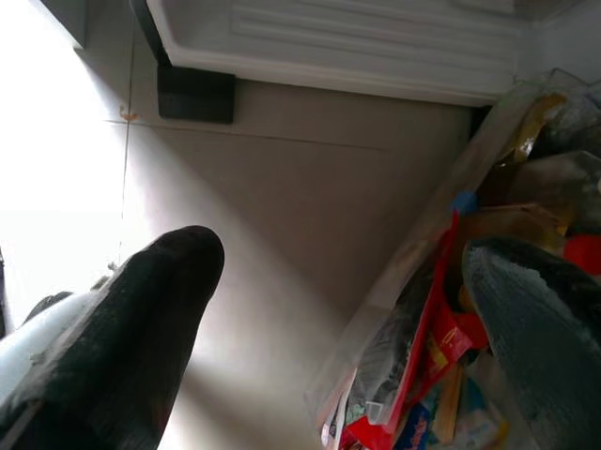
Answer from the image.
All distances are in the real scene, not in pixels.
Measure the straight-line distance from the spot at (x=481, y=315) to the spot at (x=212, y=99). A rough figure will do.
The distance is about 560 mm.
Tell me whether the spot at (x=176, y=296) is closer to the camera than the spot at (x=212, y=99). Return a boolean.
True
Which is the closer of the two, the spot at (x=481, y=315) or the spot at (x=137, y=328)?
That would be the spot at (x=137, y=328).
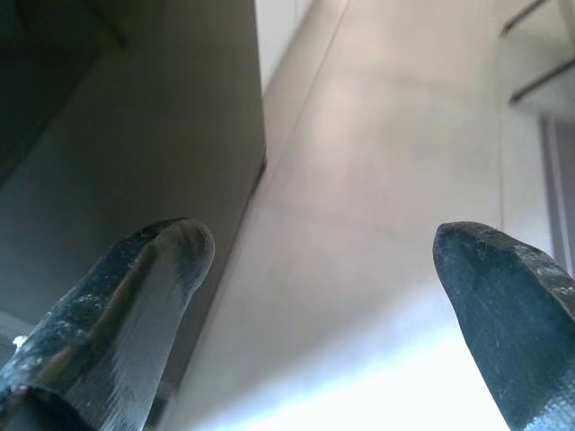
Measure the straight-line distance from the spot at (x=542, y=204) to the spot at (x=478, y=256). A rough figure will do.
The distance is about 935 mm.
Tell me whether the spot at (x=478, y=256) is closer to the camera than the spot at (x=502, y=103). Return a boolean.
True
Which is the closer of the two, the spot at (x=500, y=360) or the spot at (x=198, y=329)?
That would be the spot at (x=500, y=360).
